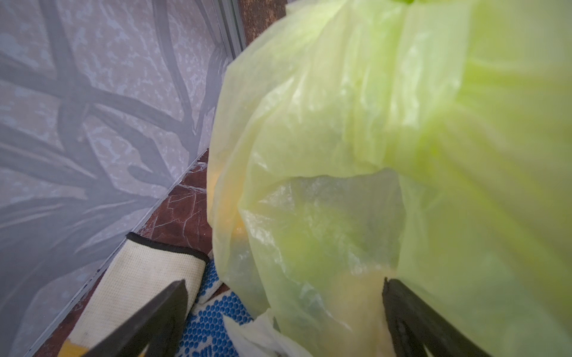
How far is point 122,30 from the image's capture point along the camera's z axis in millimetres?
247

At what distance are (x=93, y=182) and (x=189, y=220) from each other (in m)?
0.130

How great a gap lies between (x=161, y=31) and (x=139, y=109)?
0.114m

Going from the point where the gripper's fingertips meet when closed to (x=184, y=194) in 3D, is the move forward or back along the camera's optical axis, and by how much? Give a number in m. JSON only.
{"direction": "forward", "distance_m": 0.164}

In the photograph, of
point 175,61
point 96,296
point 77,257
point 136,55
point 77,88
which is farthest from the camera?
point 175,61

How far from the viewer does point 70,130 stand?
0.217 m

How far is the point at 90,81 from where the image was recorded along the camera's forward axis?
0.226 metres

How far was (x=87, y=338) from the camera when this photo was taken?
134 millimetres

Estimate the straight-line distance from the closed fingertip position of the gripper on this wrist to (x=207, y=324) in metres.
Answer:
0.106

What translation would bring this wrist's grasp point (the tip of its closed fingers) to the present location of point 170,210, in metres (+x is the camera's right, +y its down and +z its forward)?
(-0.139, -0.012, 0.149)

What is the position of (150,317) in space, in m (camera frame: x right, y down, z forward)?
(-0.048, 0.047, 0.072)

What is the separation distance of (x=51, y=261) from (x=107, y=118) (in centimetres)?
16.0

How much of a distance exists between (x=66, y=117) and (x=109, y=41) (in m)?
0.097

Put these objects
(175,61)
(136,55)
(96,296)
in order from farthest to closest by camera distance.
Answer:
(175,61), (136,55), (96,296)

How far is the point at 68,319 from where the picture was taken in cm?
17.6

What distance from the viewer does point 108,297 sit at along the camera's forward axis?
149 millimetres

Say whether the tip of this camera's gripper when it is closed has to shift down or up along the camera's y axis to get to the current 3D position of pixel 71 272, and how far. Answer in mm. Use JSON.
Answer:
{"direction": "down", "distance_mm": 55}

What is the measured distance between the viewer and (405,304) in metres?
0.077

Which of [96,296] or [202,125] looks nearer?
[96,296]

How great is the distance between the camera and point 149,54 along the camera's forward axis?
0.919ft

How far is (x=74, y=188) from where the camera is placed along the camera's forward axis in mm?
227

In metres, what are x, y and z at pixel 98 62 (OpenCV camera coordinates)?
(-0.215, -0.124, 0.231)

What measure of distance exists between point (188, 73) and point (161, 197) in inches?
7.97

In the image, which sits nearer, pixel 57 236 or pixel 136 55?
pixel 57 236

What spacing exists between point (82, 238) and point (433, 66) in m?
0.354

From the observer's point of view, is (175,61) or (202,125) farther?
(202,125)

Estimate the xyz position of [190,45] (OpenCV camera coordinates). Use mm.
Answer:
(-160, -209, 340)
